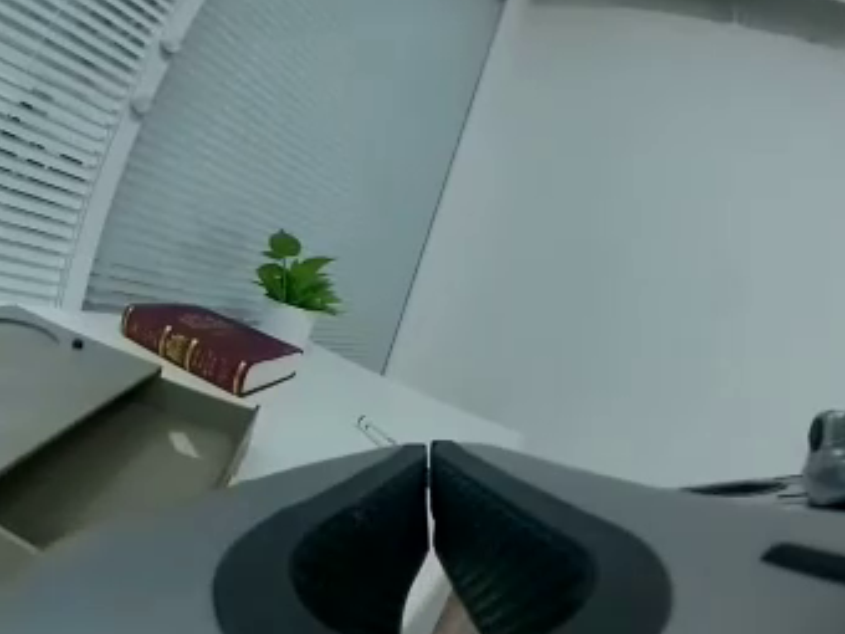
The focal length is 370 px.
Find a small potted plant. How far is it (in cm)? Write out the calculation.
Location: (296, 284)
Endpoints: (265, 291), (332, 287)
Apparent size = sqrt((332 - 265)^2 + (291 - 287)^2) = 67 px
Real size: about 12.6 cm
Distance from the camera = focal length * real size / apparent size = 370 * 12.6 / 67 = 69.6 cm
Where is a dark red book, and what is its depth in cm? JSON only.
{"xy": [229, 356], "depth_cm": 41.9}
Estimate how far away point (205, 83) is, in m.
0.555
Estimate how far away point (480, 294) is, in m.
1.450
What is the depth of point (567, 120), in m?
1.503
